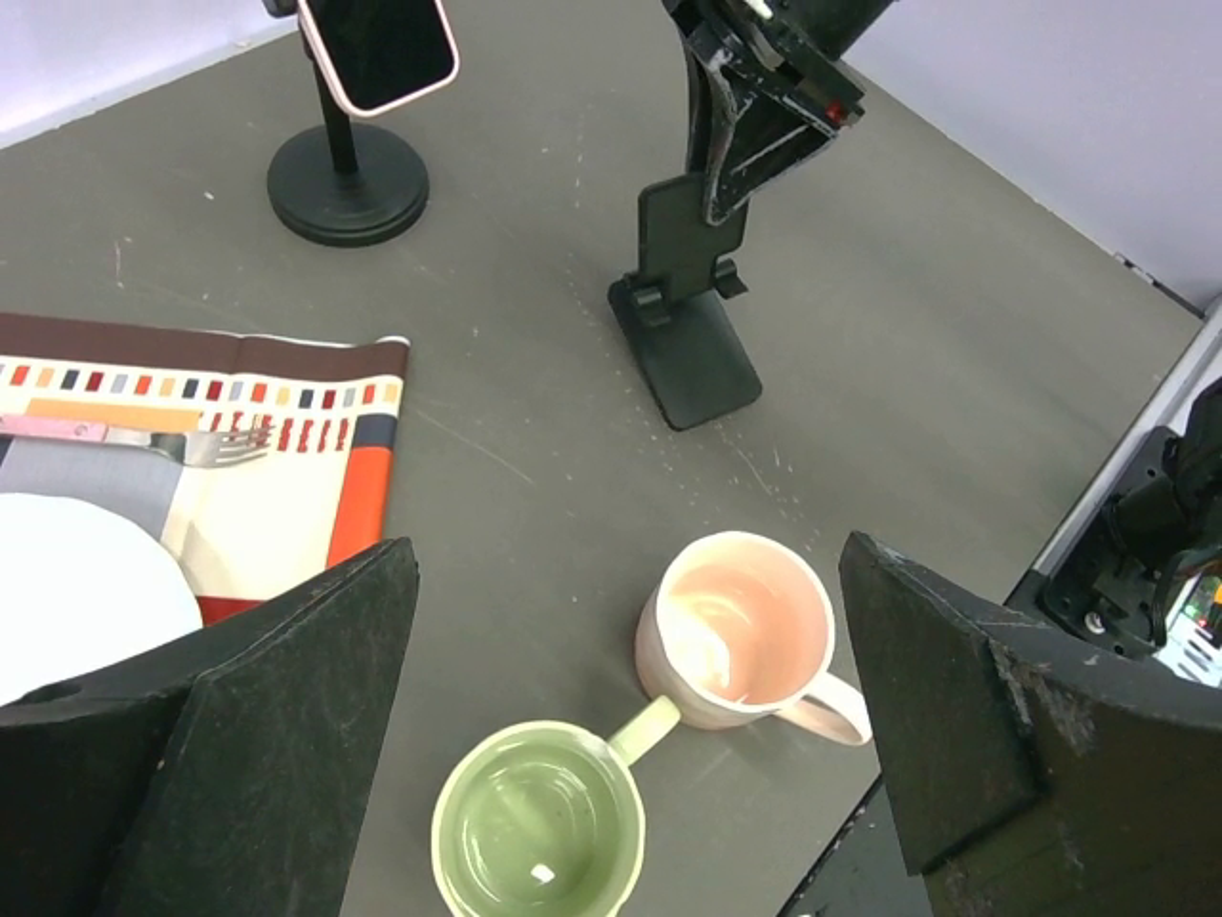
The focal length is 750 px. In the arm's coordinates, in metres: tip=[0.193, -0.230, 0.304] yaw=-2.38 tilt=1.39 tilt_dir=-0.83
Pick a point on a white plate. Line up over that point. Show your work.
White plate: pixel (77, 612)
Spot straight below the gripper: (561, 729)
Error right in the picture ≈ -0.248 m
Error up in the picture ≈ 0.059 m
Picture right, in the arm's axes = (cos(yaw), sin(yaw)) = (cos(-2.38), sin(-2.38)) = (-0.724, -0.690)
Picture up, in the arm's axes = (-sin(yaw), cos(yaw)) = (0.690, -0.724)
Move = error right · picture right + error up · picture up = -0.248 · (-0.724, -0.690) + 0.059 · (0.690, -0.724) = (0.220, 0.128) m
Target = tip + move = (0.193, -0.230) + (0.220, 0.128) = (0.413, -0.102) m
Length of the move = √(0.220² + 0.128²) = 0.255 m
Lined up to begin with (within 0.02 m)? 0.255 ≥ 0.02, so no
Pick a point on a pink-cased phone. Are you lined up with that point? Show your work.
Pink-cased phone: pixel (382, 48)
Spot straight below the gripper: (561, 729)
Error right in the picture ≈ -0.117 m
Error up in the picture ≈ 0.326 m
Picture right, in the arm's axes = (cos(yaw), sin(yaw)) = (cos(-2.38), sin(-2.38)) = (-0.724, -0.690)
Picture up, in the arm's axes = (-sin(yaw), cos(yaw)) = (0.690, -0.724)
Move = error right · picture right + error up · picture up = -0.117 · (-0.724, -0.690) + 0.326 · (0.690, -0.724) = (0.310, -0.155) m
Target = tip + move = (0.193, -0.230) + (0.310, -0.155) = (0.503, -0.385) m
Length of the move = √(0.310² + (-0.155)²) = 0.347 m
Lined up (within 0.02 m)? 0.347 ≥ 0.02, so no
